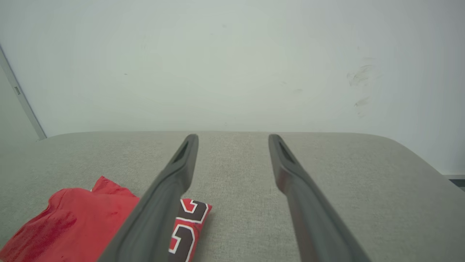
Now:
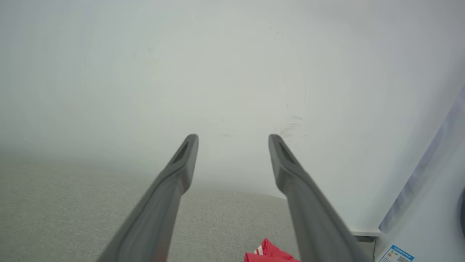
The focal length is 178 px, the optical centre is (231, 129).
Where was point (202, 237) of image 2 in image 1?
[306, 154]
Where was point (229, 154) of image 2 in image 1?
[301, 107]
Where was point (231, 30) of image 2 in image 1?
out of view
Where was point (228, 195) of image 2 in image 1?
[314, 132]
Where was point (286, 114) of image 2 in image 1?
[355, 56]
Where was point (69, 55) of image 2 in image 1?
[160, 48]
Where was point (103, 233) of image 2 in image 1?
[232, 156]
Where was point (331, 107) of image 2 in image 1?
[405, 39]
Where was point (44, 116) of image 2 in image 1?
[148, 102]
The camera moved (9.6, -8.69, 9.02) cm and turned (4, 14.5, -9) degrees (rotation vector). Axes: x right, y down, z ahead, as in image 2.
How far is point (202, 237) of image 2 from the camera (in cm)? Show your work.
Match in image 1: (306, 154)
Lens distortion: small
Without the rotation = (306, 154) rotated by (-4, -14.5, 9) degrees = (253, 172)
Disparity in y = 172 - 237 = -65 px
Pixels from centre = 172 - 129 = 43 px
Depth = (focal length * move down - pixels from centre * move ahead) / disparity = (178 * (-8.69) - 43 * 9.02) / (-65) = (-1546.82 - 387.86) / (-65) = -1934.68 / (-65) = 29.8 cm
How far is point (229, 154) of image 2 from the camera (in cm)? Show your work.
Match in image 1: (301, 107)
Lens distortion: small
Without the rotation = (301, 107) rotated by (-4, -14.5, 9) degrees = (254, 128)
Disparity in y = 128 - 154 = -26 px
Pixels from centre = 128 - 129 = -1 px
Depth = (focal length * move down - pixels from centre * move ahead) / disparity = (178 * (-8.69) - (-1) * 9.02) / (-26) = (-1546.82 - (-9.02)) / (-26) = -1537.8 / (-26) = 59.1 cm
